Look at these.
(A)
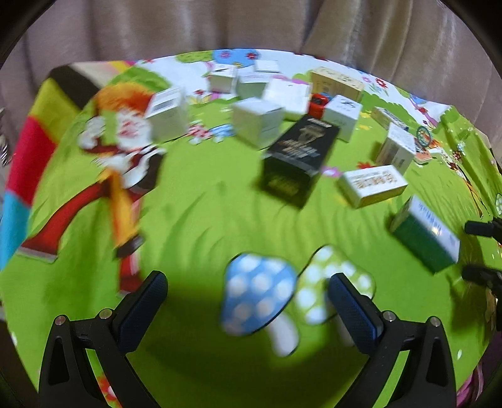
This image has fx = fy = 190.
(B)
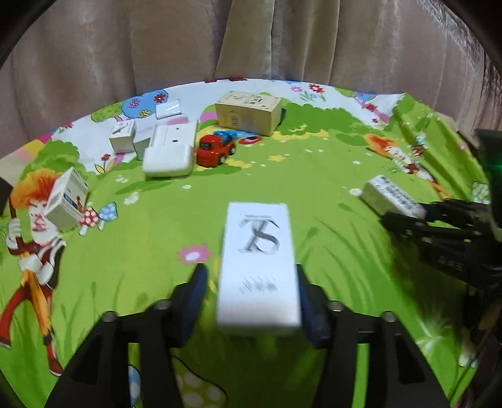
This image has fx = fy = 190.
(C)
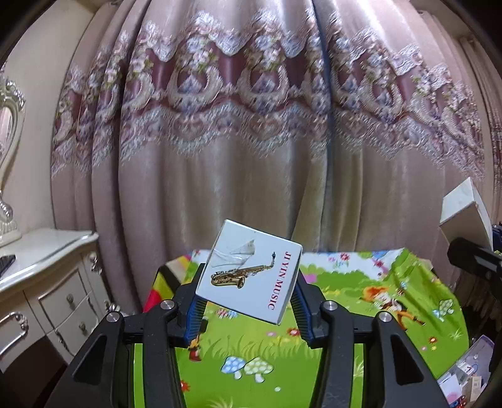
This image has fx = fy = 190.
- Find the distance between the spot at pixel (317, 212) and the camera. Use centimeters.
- 66.7 centimetres
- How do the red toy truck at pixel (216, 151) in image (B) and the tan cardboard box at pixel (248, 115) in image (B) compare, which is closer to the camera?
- the red toy truck
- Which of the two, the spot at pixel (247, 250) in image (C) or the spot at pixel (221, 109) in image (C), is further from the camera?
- the spot at pixel (221, 109) in image (C)
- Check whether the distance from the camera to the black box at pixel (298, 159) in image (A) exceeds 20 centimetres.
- no
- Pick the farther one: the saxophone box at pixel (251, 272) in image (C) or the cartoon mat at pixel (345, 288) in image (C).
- the cartoon mat
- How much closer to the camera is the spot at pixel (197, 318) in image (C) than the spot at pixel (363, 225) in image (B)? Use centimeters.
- 8.3 centimetres
